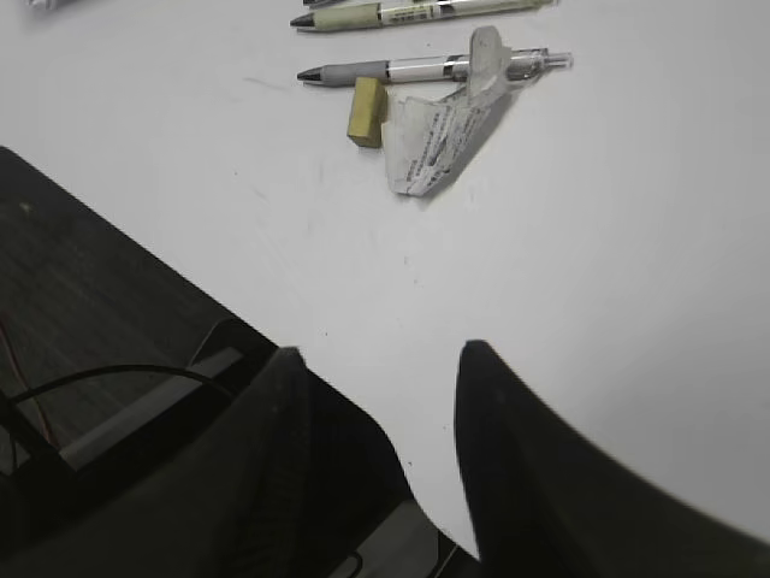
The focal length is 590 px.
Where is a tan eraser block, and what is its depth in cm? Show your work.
Position in the image: (367, 111)
Edges: (362, 145), (374, 79)
Apparent size = √((374 − 362)² + (145 − 79)²) = 67 px
True size ≈ 3.4 cm
Depth = focal length × true size ÷ apparent size = 590 × 3.4 ÷ 67 = 29.9 cm
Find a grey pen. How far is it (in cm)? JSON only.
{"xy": [409, 69], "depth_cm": 31.2}
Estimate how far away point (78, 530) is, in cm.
6.3
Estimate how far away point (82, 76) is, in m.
0.376
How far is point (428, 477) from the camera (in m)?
0.295
